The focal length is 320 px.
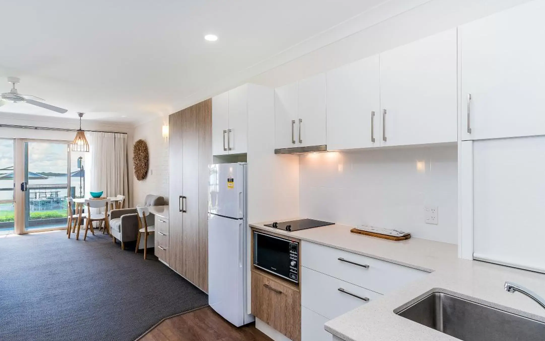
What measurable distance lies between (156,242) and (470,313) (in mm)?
4272

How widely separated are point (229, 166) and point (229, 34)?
115 centimetres

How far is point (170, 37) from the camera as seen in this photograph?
2865mm

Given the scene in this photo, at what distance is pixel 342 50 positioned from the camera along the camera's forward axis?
8.83ft

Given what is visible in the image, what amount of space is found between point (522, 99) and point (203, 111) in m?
2.65

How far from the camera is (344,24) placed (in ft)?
8.63

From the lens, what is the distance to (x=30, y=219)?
258 inches

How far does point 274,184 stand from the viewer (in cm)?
293

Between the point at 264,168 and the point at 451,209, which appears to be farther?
the point at 264,168

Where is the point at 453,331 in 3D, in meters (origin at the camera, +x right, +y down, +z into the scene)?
(0.72, 0.65, 1.27)

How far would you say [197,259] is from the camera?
3.43 m

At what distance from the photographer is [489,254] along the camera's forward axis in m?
1.63

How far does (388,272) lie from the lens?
173 centimetres

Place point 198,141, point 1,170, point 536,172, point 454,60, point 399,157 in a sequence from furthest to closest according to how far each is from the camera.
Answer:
point 1,170 > point 198,141 > point 399,157 > point 454,60 > point 536,172

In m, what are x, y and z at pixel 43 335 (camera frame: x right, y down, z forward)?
(-1.94, 1.40, 2.54)

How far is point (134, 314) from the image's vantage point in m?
2.95

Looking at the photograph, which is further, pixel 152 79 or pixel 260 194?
pixel 152 79

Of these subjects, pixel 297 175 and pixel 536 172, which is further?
pixel 297 175

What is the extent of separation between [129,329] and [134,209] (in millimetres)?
3442

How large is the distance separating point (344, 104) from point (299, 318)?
157 cm

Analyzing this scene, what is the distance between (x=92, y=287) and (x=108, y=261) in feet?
3.50

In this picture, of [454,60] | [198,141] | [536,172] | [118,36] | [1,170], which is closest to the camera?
[536,172]

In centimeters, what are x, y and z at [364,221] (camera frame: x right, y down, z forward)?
(73, 41, 253)
